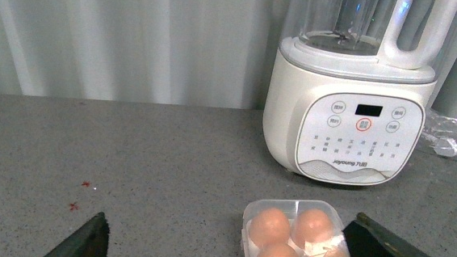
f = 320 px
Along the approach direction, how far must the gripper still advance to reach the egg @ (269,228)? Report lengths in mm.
about 168 millimetres

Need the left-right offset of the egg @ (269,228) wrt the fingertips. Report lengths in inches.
2.5 inches to the right

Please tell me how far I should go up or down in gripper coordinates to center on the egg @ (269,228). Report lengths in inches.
6.1 inches down

